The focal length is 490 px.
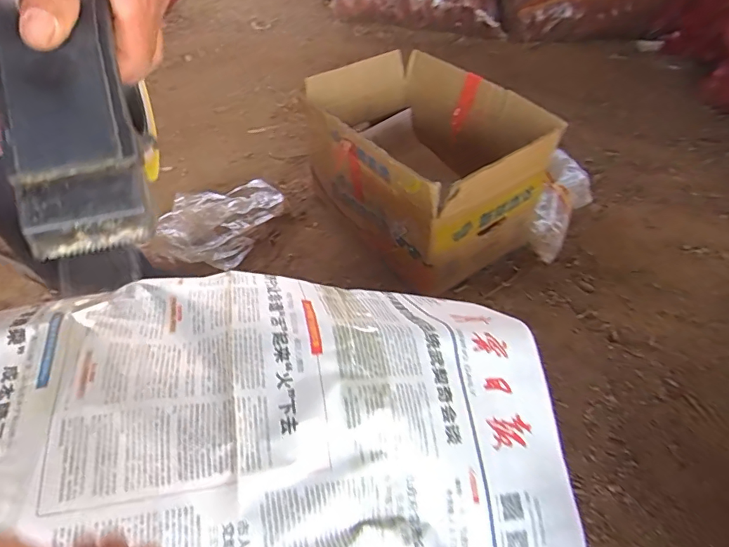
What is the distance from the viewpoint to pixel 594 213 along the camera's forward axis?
1.20 metres

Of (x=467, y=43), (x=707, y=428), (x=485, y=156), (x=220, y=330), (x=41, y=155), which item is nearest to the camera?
(x=41, y=155)

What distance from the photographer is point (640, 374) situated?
851 mm

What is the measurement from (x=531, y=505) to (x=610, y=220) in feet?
3.40

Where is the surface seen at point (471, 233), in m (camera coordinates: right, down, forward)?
(0.189, -0.071, 0.871)

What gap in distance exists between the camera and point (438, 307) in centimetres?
51.2

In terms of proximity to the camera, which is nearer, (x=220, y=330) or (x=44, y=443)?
(x=44, y=443)

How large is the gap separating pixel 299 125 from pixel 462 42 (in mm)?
942

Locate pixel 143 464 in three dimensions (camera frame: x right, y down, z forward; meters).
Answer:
(-0.153, 0.132, 0.332)

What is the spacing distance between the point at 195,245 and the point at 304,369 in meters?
0.64

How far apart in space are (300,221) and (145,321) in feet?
2.31

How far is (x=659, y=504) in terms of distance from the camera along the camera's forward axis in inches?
26.88

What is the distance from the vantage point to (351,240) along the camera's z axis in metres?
1.04

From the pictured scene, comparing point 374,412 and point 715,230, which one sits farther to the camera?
point 715,230

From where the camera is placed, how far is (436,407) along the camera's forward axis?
1.303ft

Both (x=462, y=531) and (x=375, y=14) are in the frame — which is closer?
(x=462, y=531)

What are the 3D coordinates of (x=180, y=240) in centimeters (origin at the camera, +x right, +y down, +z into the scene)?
(-36.2, -6.4, 94.4)

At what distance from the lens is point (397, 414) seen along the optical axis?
0.39 meters

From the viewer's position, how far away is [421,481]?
14.73 inches

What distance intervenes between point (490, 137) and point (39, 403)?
2.976ft

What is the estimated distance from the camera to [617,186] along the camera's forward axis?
50.58 inches

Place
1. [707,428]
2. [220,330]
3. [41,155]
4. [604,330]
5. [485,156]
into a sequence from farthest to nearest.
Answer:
[485,156]
[604,330]
[707,428]
[220,330]
[41,155]

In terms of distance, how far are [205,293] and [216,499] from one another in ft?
0.60
